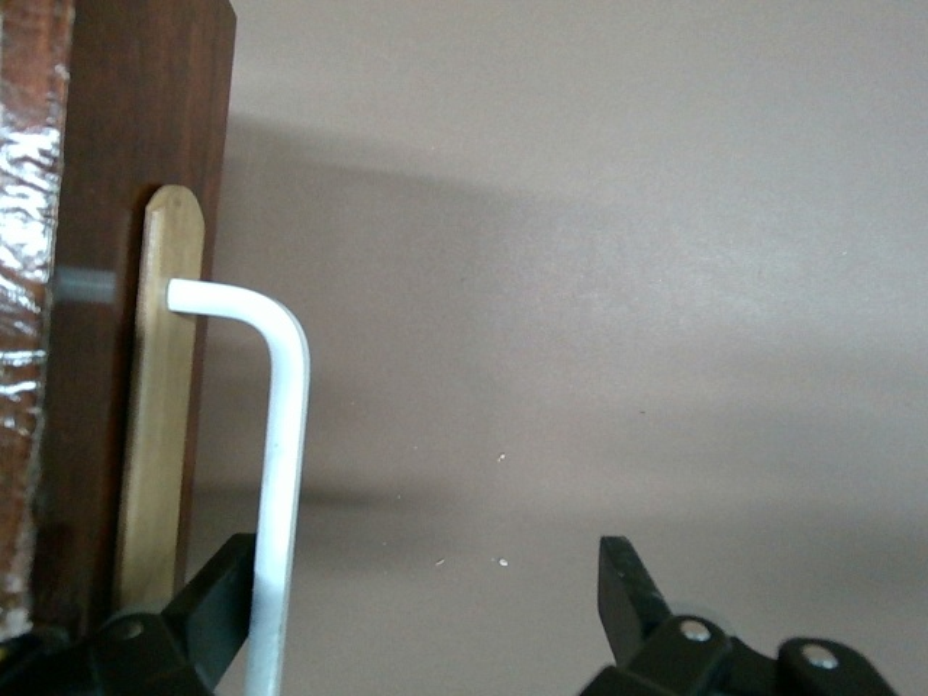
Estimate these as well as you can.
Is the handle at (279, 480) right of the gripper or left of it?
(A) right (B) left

(B)

